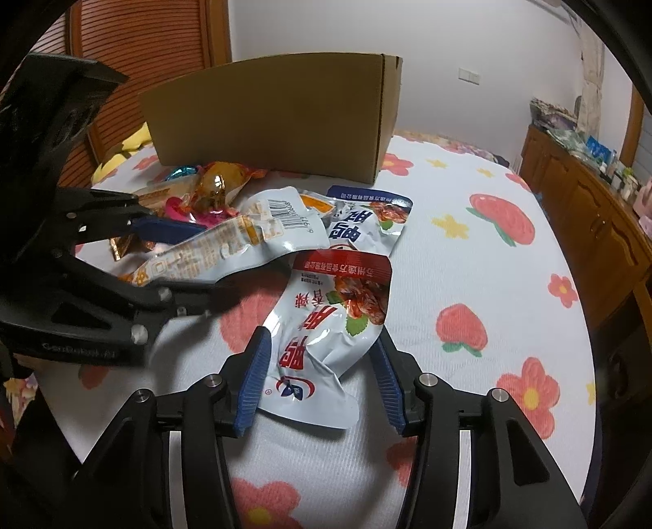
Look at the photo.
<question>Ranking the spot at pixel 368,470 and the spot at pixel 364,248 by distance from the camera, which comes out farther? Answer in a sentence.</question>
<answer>That's the spot at pixel 364,248.</answer>
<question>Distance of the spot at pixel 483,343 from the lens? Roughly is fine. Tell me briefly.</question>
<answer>About 0.12 metres from the camera.</answer>
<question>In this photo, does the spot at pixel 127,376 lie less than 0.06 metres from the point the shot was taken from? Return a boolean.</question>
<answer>False</answer>
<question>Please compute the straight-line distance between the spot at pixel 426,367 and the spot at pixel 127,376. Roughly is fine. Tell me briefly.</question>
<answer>Best guess: 0.17 metres.</answer>
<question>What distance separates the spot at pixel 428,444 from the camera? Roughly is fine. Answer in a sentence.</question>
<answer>The spot at pixel 428,444 sits about 0.05 metres away.</answer>
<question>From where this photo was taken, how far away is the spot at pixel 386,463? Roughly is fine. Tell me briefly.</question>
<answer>0.08 metres, roughly.</answer>
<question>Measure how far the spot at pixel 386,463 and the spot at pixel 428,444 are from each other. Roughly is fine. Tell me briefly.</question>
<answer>approx 0.05 metres</answer>
